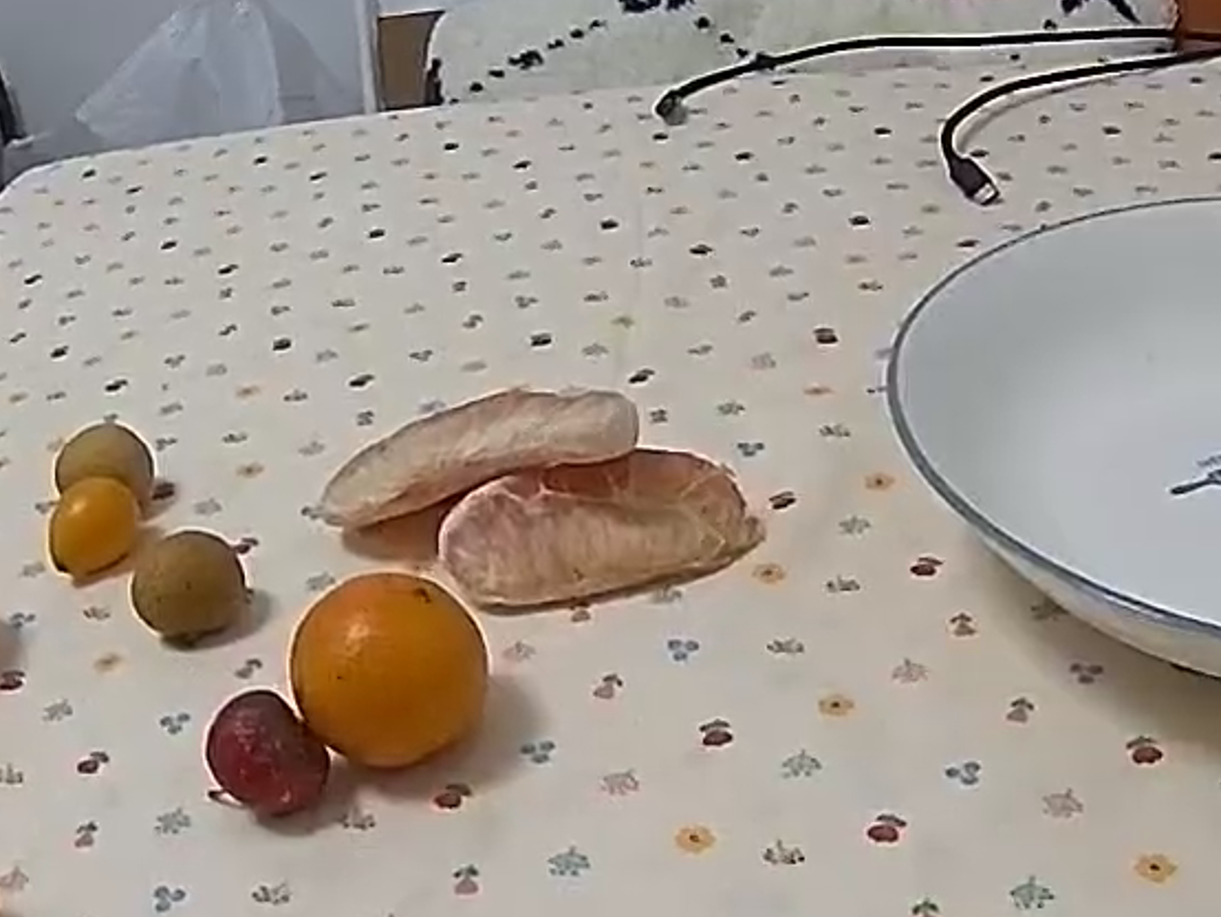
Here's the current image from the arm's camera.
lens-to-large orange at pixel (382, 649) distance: 34 cm.
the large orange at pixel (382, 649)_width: 4 cm.
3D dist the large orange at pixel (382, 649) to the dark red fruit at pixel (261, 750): 3 cm.
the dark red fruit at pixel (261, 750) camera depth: 34 cm.
